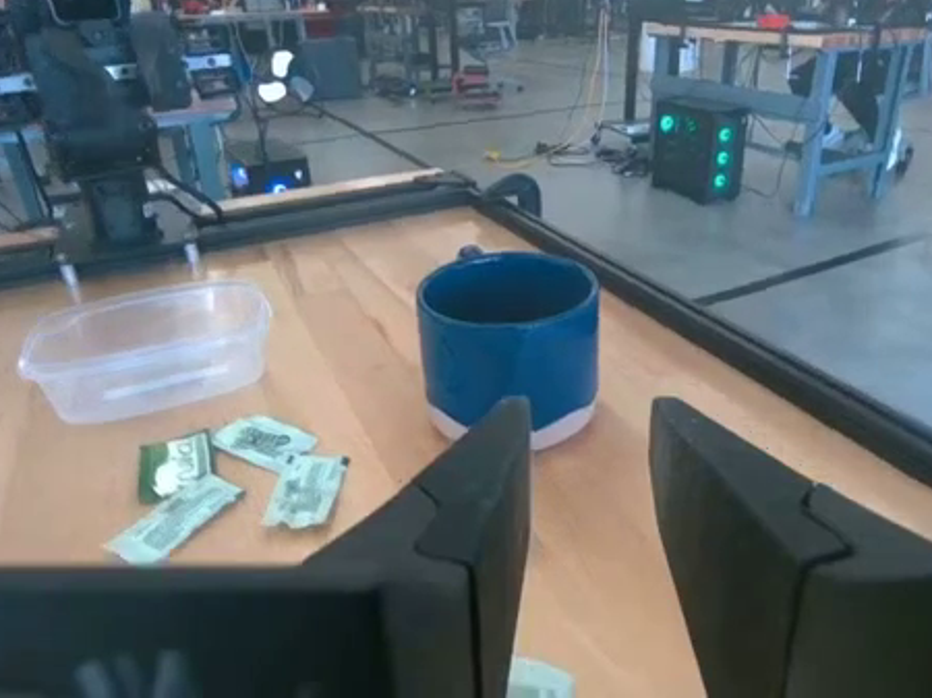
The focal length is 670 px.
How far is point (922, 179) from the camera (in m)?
3.625
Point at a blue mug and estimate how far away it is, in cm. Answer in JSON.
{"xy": [504, 303], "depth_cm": 41.9}
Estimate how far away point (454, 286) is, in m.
0.402
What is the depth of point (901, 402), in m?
1.778
